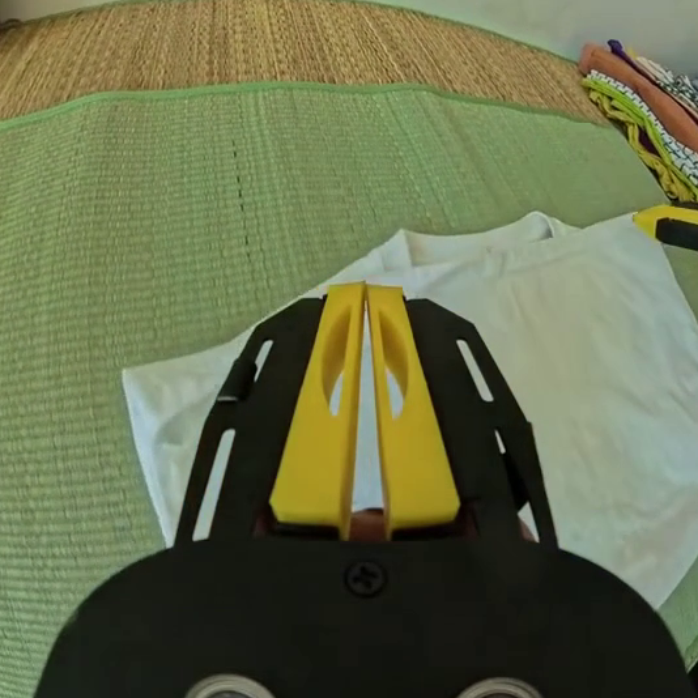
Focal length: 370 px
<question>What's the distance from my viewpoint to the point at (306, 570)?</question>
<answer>About 53 millimeters.</answer>
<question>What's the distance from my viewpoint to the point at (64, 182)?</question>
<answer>About 242 millimeters.</answer>
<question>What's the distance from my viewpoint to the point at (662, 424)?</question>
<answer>About 296 millimeters.</answer>
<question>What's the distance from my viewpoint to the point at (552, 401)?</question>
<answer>About 274 millimeters.</answer>
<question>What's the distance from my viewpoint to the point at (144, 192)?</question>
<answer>About 258 millimeters.</answer>
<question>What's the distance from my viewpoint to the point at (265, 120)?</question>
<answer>About 306 millimeters.</answer>
